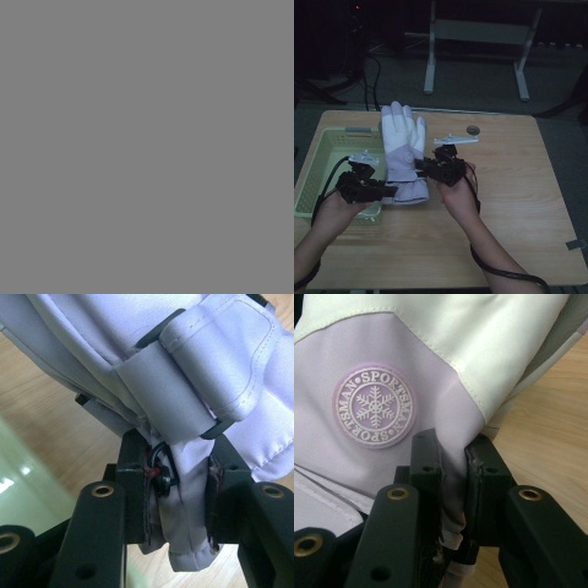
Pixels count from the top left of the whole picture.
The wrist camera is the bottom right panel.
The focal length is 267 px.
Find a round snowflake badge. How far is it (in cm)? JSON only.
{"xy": [374, 407], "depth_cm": 10.2}
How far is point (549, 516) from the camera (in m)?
0.06
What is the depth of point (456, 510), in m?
0.10
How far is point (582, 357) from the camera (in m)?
0.34
